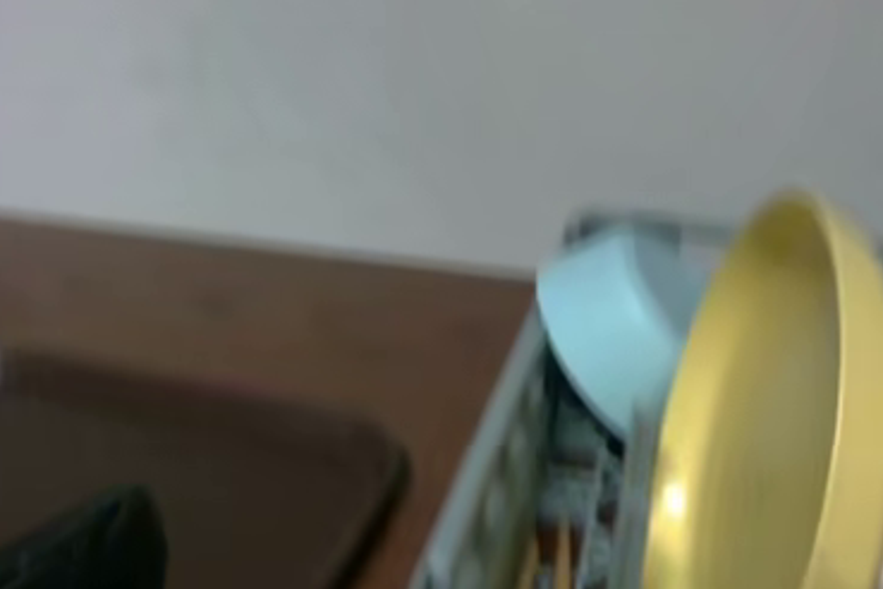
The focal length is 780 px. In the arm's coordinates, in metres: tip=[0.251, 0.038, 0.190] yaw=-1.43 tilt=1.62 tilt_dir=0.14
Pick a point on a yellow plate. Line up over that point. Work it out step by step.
Yellow plate: at (781, 432)
Going straight down, the gripper lands: below the picture
Error right in the picture: about 0.093 m
Error up in the picture: about 0.166 m
Picture right, in the arm's axes = (cos(yaw), sin(yaw)) = (cos(-1.43), sin(-1.43)) = (0.140, -0.990)
Picture up, in the arm's axes = (-sin(yaw), cos(yaw)) = (0.990, 0.140)
Move = error right * picture right + error up * picture up = 0.093 * (0.140, -0.990) + 0.166 * (0.990, 0.140) = (0.177, -0.069) m
Goal = tip + move = (0.251, 0.038) + (0.177, -0.069) = (0.428, -0.031) m
Distance to move = sqrt(0.177^2 + (-0.069)^2) = 0.190 m
Lined up already (within 0.02 m)? 0.190 >= 0.02, so no
